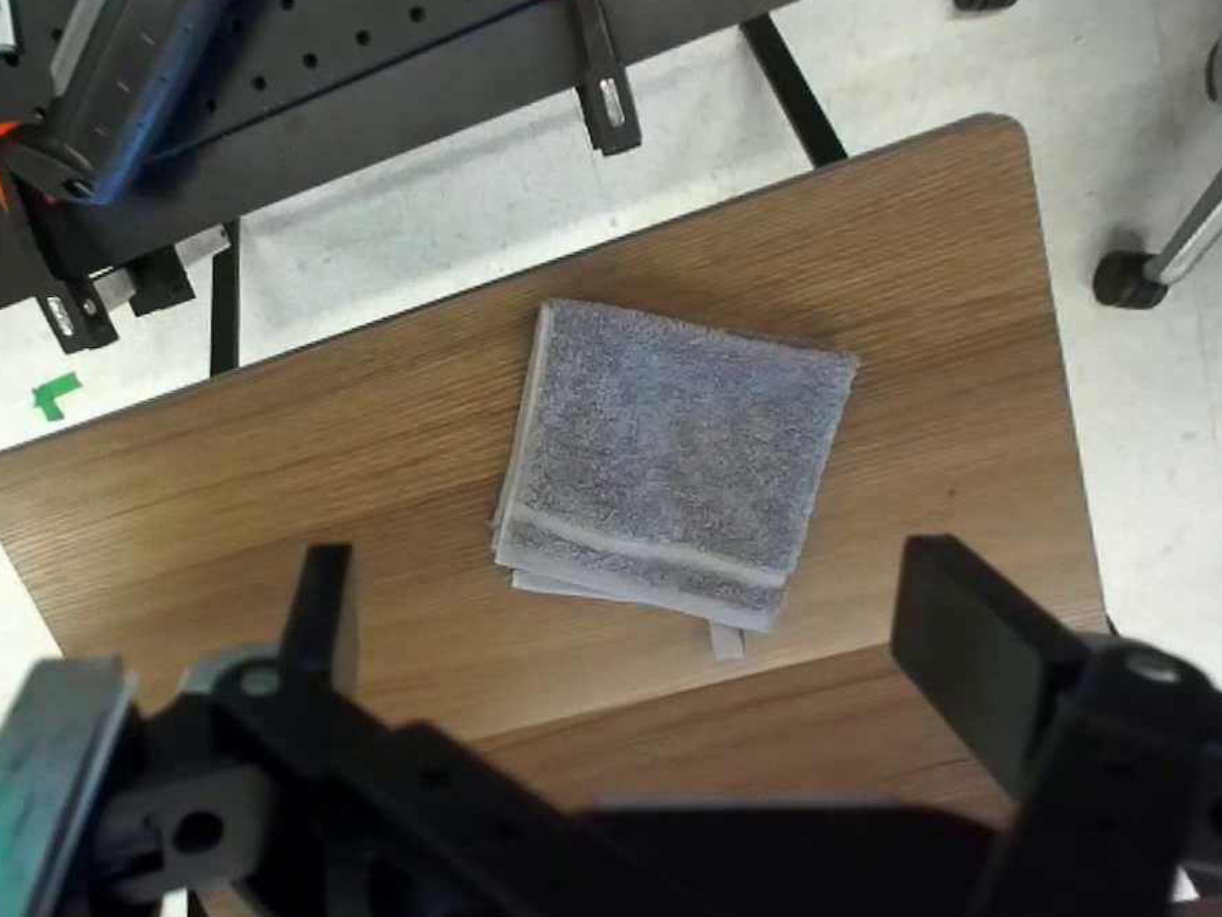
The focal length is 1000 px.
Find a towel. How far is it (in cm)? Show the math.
Pixel: (677, 420)
Endpoints: (516, 436), (814, 498)
Apparent size = sqrt((814 - 516)^2 + (498 - 436)^2) = 304 px
Physical size: about 17.0 cm
Distance from the camera = focal length * physical size / apparent size = 1000 * 17.0 / 304 = 55.9 cm
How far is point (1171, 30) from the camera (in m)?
1.081
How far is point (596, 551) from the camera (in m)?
0.603
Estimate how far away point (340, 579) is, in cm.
14.4
